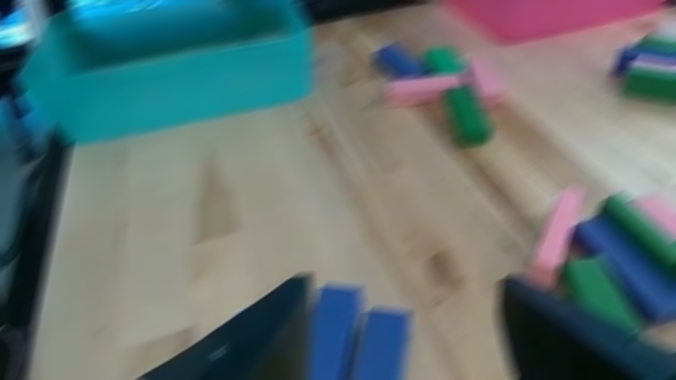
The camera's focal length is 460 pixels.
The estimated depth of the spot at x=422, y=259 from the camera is 11.7 inches.
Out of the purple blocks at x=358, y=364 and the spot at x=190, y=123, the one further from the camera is the spot at x=190, y=123.
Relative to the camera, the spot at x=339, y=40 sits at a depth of 22.8 inches.
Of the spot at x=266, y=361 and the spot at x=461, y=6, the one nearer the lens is the spot at x=266, y=361.
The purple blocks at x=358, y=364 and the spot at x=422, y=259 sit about 3.6 inches from each other.
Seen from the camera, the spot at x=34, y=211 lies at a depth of 14.9 inches.
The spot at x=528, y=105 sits 16.7 inches from the camera.
